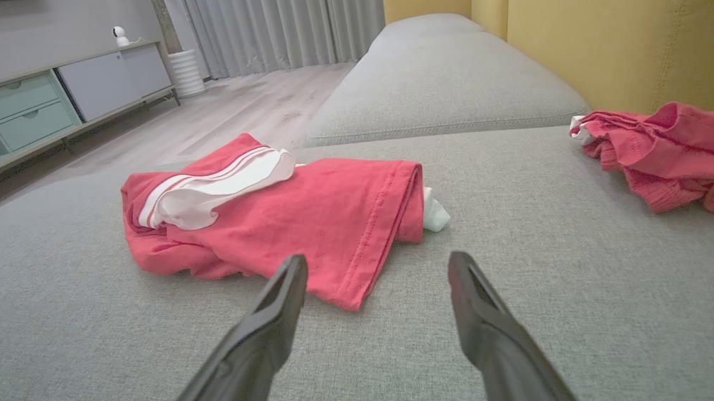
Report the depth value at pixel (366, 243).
0.24 m

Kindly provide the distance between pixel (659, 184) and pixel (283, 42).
4.01 m

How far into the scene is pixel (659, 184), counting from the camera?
0.24 m

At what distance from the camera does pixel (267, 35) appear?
3.78 m

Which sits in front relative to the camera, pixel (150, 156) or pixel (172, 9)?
Pixel (150, 156)

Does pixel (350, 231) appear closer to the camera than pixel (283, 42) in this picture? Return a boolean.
True

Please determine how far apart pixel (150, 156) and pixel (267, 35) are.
2.35 m

